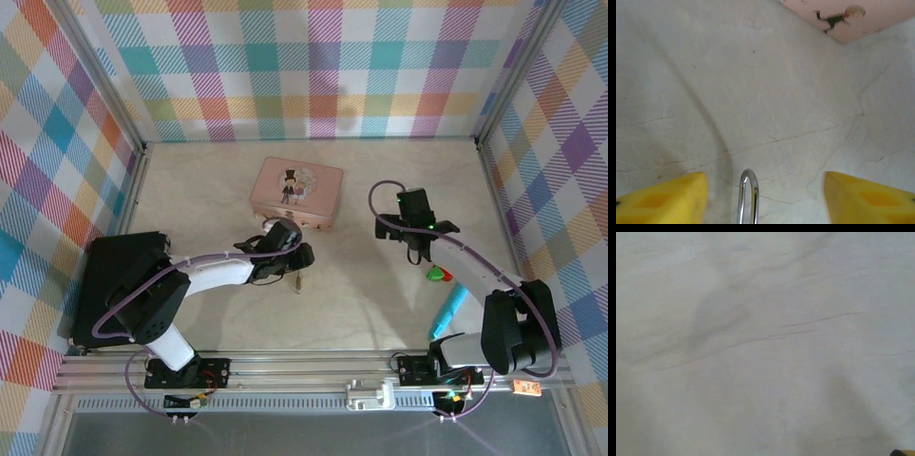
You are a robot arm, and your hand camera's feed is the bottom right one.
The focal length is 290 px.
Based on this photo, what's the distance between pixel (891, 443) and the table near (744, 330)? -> 12.3 centimeters
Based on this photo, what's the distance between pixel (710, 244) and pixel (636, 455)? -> 16.3 centimeters
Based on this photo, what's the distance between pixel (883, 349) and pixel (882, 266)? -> 6.5 centimeters
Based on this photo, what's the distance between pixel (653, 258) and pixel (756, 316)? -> 9.2 centimeters
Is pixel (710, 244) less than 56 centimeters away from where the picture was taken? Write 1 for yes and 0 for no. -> 1
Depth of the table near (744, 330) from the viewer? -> 20.6 centimeters
